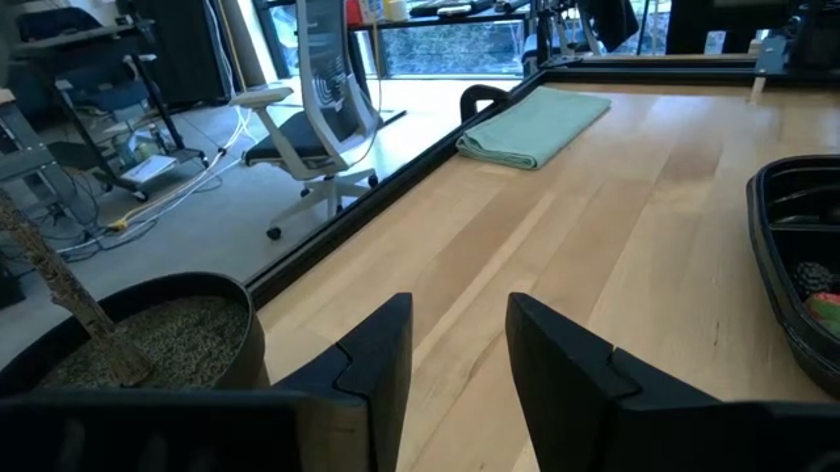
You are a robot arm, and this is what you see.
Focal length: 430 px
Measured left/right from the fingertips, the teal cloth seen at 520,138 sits 10.6 centimeters to the right.
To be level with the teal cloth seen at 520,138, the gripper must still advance 43.5 centimeters.
